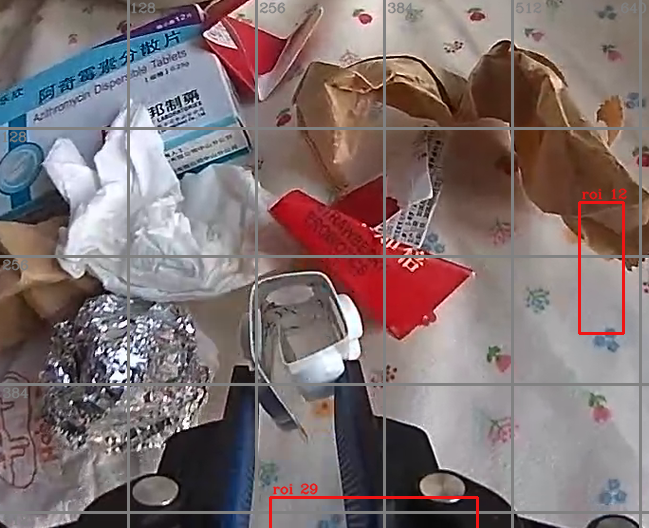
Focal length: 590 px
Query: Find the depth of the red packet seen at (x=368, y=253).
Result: around 142 mm
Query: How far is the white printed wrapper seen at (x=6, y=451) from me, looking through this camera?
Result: around 162 mm
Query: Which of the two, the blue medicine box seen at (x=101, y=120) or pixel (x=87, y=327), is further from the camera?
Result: the blue medicine box seen at (x=101, y=120)
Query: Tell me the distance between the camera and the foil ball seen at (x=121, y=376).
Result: around 134 mm
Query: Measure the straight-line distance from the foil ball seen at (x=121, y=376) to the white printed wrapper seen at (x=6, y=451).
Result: around 69 mm
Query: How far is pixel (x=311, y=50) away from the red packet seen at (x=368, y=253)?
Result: around 107 mm
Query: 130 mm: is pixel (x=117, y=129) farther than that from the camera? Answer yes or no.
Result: yes
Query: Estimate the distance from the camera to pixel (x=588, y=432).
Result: around 137 mm
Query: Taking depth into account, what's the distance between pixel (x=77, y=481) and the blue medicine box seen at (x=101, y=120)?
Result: around 123 mm
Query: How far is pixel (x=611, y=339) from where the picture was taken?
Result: around 146 mm
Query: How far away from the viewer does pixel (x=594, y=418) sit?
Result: around 138 mm
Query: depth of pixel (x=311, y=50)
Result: around 213 mm
